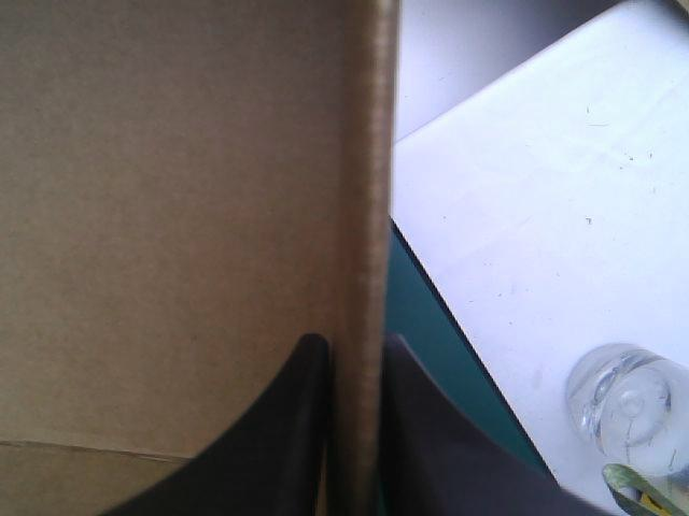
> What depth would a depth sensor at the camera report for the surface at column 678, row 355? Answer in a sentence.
That's 26.4 cm.
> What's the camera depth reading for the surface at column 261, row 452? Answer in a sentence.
I'd estimate 7.4 cm.
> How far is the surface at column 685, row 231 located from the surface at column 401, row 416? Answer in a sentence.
They're about 23.6 cm apart.
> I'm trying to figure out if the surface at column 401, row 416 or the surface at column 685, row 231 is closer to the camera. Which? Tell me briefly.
Should be the surface at column 401, row 416.
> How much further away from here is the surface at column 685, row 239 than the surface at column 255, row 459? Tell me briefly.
Around 18.8 cm deeper.
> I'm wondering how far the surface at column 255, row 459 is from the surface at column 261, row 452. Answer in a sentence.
I get 0.2 cm.
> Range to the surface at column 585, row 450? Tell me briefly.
26.4 cm or so.
